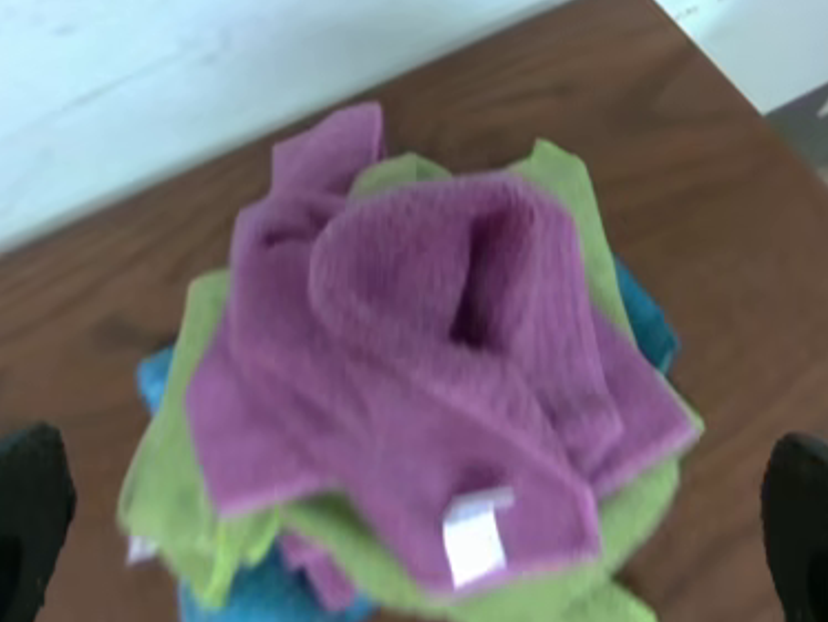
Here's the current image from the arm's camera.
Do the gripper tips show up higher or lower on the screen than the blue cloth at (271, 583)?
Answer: higher
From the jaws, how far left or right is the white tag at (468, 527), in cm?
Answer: 1.9 right
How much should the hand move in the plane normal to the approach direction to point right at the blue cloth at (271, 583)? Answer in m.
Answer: 0.058 left and 0.187 down
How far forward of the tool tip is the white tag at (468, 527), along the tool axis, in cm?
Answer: 10.6
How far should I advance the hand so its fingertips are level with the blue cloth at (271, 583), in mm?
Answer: 134
